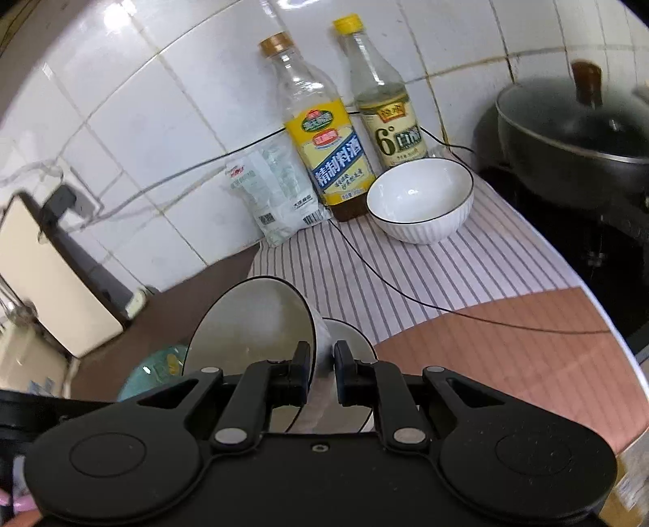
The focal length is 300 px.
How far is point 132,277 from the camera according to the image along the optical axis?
52.3cm

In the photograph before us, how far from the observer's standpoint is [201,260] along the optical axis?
1.709 feet

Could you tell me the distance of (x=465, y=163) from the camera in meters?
0.393

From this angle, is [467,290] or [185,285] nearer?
[467,290]

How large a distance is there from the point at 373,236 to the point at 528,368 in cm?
24.5

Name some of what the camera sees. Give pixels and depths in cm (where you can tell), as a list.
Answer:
- white ribbed bowl (419, 200): 34.7 cm
- thin black cable (403, 294)
- dark lidded pot (576, 133)
- plastic bag (272, 195): 40.5 cm

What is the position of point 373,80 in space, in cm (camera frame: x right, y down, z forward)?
(6.4, -23.4, 29.4)

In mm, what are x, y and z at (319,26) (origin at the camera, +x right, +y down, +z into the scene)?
(1, -317, 280)

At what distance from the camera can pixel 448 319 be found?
0.871 feet

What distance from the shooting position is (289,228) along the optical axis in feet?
1.399

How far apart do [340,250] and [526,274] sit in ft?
0.752

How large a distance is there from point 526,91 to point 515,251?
0.224 meters

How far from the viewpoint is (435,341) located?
0.259 metres

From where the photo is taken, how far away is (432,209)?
34.4cm

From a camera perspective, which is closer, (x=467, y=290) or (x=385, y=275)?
(x=467, y=290)

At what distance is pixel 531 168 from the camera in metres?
0.252

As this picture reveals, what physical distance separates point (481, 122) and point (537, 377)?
1.295 feet

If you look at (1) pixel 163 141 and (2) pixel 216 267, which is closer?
(1) pixel 163 141
